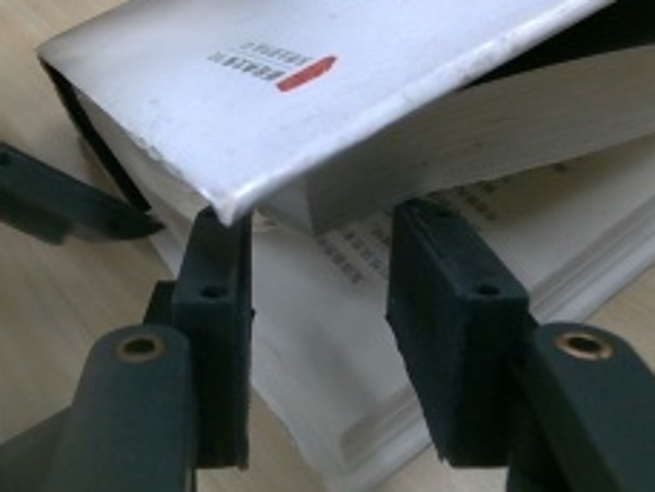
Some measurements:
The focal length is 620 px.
What is the depth value of the spot at pixel 153,270? In metres, please. Roughly is fine.
0.17 m

What's the z-distance of the spot at pixel 247,181 from the camera? In metres, please. Roughly is fine.
0.07 m

Out of the spot at pixel 504,118 and the spot at pixel 610,304, which one is the farther away?
the spot at pixel 610,304

From the camera's point of view, which is nearer: the spot at pixel 44,416 or the spot at pixel 341,387?
the spot at pixel 341,387

Depth reading at the spot at pixel 373,304? In metres, please. Roughly is fine.
0.14 m

Compute the norm of the vector from the spot at pixel 373,304 to the spot at pixel 153,270. In metres, please. Roughly is fine.
0.07 m

How far does the spot at pixel 44,416 sit from the spot at pixel 504,118? In metres, please. Roughly is fine.
0.13 m

